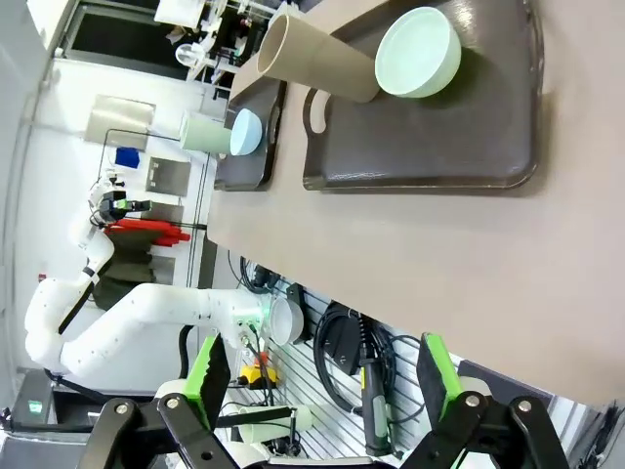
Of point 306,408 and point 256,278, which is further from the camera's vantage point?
point 256,278

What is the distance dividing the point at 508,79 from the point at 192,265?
175.57 inches

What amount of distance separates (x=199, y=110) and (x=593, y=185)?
4.572 meters

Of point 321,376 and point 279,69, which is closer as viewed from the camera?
point 279,69

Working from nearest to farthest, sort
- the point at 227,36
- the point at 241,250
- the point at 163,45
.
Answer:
the point at 241,250, the point at 227,36, the point at 163,45

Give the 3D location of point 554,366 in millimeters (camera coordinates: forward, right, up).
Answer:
(239, 204, -106)

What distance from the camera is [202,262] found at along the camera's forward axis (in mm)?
4392

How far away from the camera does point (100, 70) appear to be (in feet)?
11.375

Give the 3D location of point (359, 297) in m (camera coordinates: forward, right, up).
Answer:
(0.469, 0.062, -0.074)

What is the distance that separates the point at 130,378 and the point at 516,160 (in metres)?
4.874

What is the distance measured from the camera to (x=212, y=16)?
2.743m

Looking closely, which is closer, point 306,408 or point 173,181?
point 306,408

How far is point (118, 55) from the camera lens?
139.60 inches

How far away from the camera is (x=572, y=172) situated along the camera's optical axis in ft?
0.794

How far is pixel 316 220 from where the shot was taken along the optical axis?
0.581 m

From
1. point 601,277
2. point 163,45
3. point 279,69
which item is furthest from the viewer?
point 163,45

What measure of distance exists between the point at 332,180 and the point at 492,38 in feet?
1.042

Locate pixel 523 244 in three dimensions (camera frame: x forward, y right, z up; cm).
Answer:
(28.1, 18.9, -0.2)

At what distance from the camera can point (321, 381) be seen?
30.29 inches

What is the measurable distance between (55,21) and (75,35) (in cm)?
46.9

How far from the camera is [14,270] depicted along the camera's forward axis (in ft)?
10.620

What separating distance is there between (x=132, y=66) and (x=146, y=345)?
3540 mm

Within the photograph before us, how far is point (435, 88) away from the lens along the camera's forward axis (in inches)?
12.91
